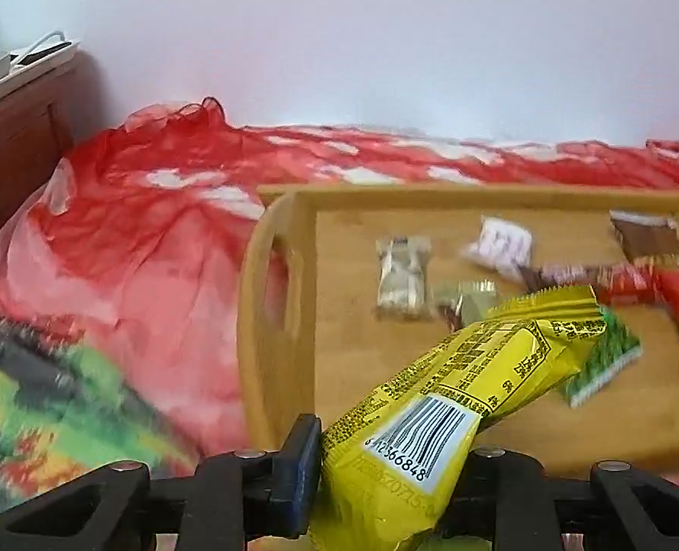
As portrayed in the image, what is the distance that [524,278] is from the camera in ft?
1.04

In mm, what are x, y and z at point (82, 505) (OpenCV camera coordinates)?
(-44, 38, 83)

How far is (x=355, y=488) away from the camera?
4.10 inches

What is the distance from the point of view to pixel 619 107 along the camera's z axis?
0.66 meters

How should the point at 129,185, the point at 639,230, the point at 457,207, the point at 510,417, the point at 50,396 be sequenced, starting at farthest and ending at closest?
the point at 129,185, the point at 457,207, the point at 639,230, the point at 50,396, the point at 510,417

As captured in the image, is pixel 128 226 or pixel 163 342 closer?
pixel 163 342

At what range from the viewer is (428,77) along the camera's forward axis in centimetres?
65.4

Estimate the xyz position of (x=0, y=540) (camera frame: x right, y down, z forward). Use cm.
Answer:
(-4.8, 3.6, 6.3)

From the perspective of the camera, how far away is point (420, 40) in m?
0.63

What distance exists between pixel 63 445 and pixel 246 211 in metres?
0.23

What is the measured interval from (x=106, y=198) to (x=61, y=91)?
184 mm

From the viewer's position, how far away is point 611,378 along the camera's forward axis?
261 millimetres

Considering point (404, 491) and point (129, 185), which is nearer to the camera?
point (404, 491)

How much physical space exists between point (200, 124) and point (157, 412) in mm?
472

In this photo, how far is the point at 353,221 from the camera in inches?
15.51

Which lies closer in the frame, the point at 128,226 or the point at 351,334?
the point at 351,334

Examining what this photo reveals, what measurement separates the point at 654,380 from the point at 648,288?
6.7 centimetres

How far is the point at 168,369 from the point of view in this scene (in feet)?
0.93

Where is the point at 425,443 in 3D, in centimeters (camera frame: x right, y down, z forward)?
(1.6, 3.2, 10.3)

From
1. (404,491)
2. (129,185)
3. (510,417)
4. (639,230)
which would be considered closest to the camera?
(404,491)

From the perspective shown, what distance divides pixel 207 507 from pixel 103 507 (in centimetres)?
1.7

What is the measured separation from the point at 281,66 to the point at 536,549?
0.66 metres

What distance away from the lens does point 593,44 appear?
0.61 meters
